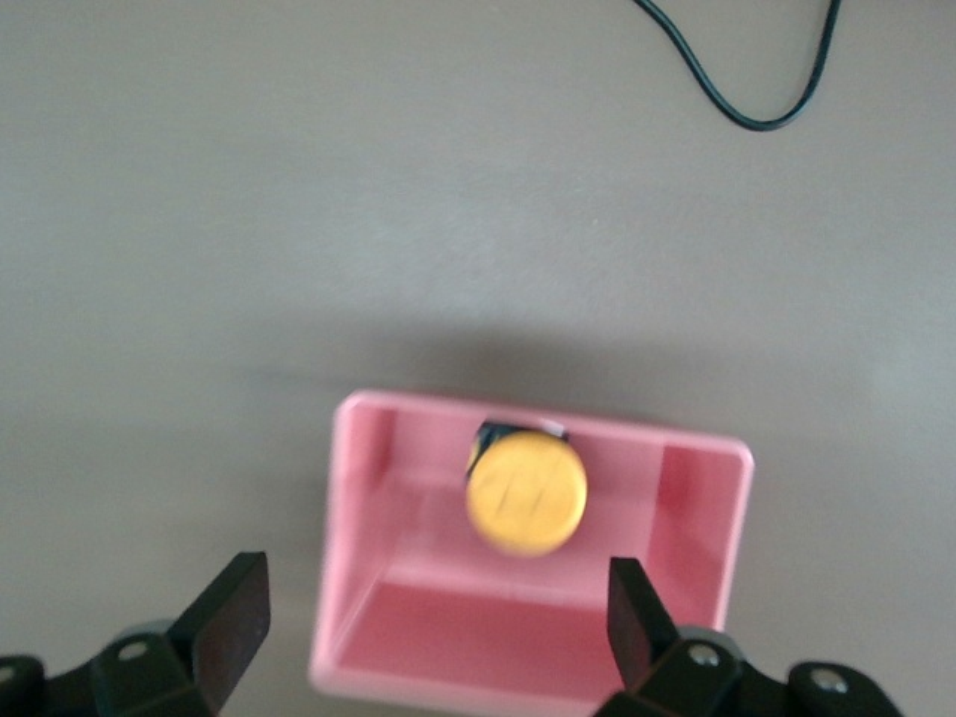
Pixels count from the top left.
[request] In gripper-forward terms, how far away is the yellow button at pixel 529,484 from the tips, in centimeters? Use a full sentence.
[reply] The yellow button at pixel 529,484 lies ahead of the gripper tips, along the gripper axis, by 3.5 cm.
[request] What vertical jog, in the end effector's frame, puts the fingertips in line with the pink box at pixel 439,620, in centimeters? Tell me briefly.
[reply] The gripper should go 6.9 cm down.
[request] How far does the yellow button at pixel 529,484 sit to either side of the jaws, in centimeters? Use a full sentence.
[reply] The left/right displacement of the yellow button at pixel 529,484 relative to the tool tip is 2.7 cm right.
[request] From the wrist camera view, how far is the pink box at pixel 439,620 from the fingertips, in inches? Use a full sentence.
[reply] Measured from the fingertips, the pink box at pixel 439,620 is 4.5 in away.
